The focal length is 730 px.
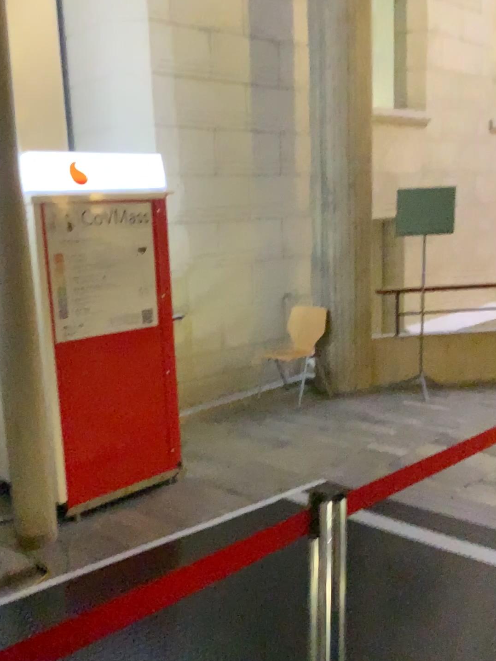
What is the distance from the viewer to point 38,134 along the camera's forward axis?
4.28 meters

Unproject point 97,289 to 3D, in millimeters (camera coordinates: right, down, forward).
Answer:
(-859, -236, 4169)

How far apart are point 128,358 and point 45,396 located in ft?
2.37

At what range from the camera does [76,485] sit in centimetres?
417

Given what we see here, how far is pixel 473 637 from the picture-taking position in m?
2.82

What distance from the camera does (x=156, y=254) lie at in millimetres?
4457

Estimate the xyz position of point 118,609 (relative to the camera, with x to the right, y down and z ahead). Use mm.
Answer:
(-174, 374, 966)

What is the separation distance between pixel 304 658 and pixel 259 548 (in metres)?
1.60

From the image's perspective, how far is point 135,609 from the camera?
3.13ft

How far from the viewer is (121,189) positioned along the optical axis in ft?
13.8

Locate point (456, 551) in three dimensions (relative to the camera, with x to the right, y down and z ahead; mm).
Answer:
(1021, 1084, 3614)

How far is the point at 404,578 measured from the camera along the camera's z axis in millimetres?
3272

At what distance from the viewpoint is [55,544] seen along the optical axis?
3.80 metres

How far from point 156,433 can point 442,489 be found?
71.3 inches

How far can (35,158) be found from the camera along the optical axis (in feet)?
12.8
